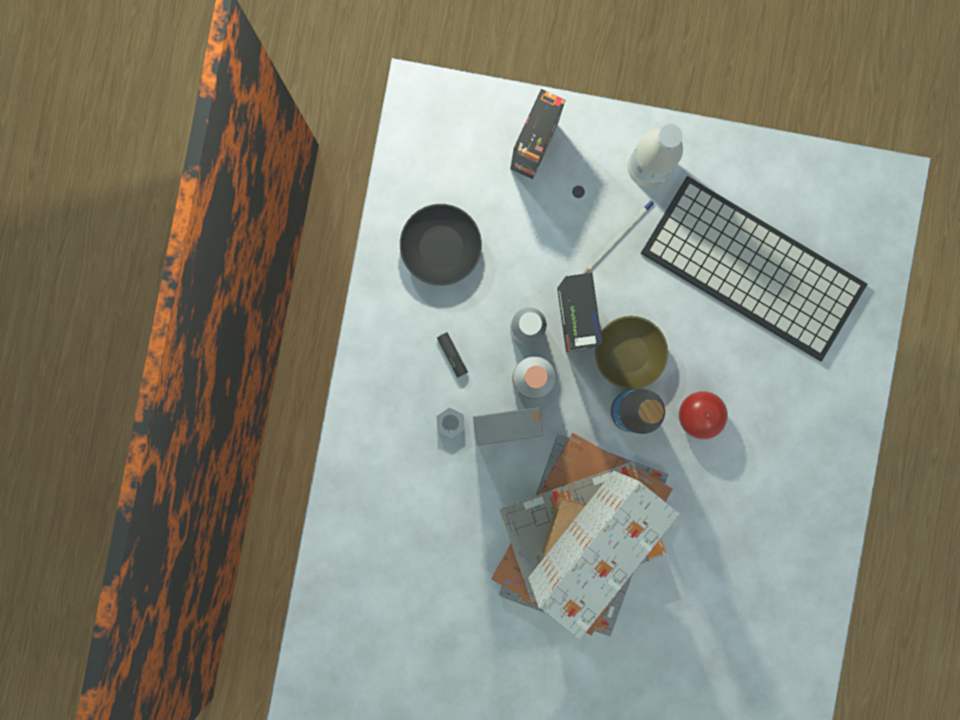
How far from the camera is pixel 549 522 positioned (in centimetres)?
198.1

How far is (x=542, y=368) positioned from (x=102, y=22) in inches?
61.88

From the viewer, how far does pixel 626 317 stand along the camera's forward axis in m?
2.002

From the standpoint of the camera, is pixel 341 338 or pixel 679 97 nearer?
pixel 341 338

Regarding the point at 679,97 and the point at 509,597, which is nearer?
the point at 509,597

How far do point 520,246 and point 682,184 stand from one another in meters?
0.248

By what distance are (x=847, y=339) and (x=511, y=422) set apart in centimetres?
53.3

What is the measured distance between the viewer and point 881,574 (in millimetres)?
2955

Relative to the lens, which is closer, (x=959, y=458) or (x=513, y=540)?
(x=513, y=540)

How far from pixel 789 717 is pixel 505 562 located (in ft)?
1.516

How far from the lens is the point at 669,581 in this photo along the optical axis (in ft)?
6.638

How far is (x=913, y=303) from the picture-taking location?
2.975m

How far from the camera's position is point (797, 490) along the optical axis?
6.658 ft

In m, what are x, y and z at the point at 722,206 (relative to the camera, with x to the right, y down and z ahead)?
(0.346, -0.219, 2.029)

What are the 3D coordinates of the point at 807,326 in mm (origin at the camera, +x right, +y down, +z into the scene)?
(466, -48, 2021)

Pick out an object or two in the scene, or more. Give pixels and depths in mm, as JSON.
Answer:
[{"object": "bowl", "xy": [631, 352], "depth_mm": 2031}, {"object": "bottle", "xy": [528, 326], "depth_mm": 1912}]

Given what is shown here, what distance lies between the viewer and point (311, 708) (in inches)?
79.26

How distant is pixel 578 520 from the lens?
1863mm
